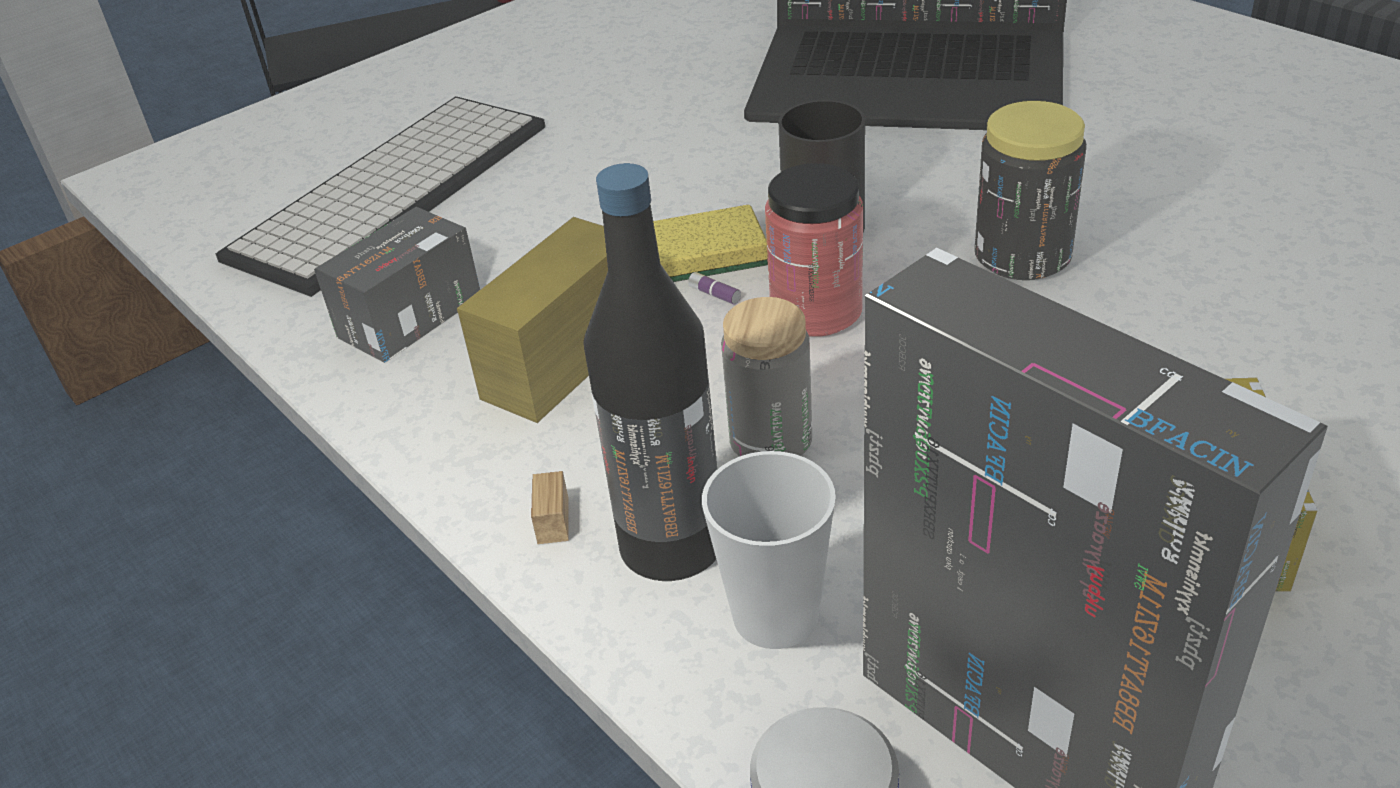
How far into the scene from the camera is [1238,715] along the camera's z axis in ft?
2.52

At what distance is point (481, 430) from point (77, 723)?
96.2 cm

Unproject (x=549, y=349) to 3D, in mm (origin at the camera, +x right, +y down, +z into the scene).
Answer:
(-120, -35, 1010)

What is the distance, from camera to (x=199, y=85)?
121.71 inches

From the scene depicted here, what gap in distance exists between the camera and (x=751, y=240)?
1.16m

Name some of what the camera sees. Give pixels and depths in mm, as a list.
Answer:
- bottle (649,392): 777 mm
- battery (714,288): 1132 mm

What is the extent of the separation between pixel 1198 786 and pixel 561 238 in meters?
0.64

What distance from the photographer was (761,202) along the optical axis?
1.26m

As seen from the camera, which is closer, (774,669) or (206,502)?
(774,669)

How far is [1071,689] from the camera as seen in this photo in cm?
65.4

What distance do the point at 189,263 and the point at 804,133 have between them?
0.62 metres

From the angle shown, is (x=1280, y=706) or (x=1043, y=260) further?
(x=1043, y=260)

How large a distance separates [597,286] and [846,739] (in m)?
0.45

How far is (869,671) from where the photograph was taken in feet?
2.63

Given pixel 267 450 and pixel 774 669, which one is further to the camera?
pixel 267 450

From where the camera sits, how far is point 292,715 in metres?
1.62

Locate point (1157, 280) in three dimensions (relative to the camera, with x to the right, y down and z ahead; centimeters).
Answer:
(39.9, -9.9, 110.9)

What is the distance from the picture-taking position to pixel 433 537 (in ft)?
3.08
